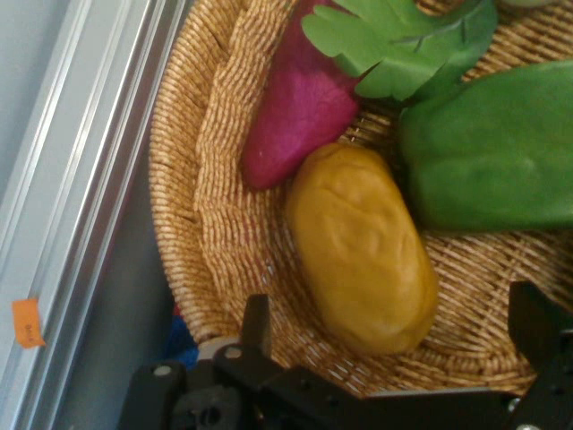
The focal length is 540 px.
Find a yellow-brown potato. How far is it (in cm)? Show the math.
Location: (363, 246)
Edges: (316, 150), (403, 352)
Span in the image = √((403 − 316)² + (352 − 150)²) = 220 px
Physical span ≈ 9.0 cm
Depth = focal length × physical span / span in the image = 540 × 9.0 / 220 = 22.1 cm
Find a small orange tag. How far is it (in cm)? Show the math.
Location: (28, 323)
Edges: (23, 299), (31, 347)
Span in the image = √((31 − 23)² + (347 − 299)²) = 49 px
Physical span ≈ 3.3 cm
Depth = focal length × physical span / span in the image = 540 × 3.3 / 49 = 36.4 cm
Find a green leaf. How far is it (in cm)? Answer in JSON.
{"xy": [402, 46], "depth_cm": 23.1}
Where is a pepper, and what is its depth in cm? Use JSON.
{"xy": [491, 152], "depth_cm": 19.9}
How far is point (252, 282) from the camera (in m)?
0.250
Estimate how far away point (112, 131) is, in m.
0.377
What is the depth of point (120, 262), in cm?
41.8
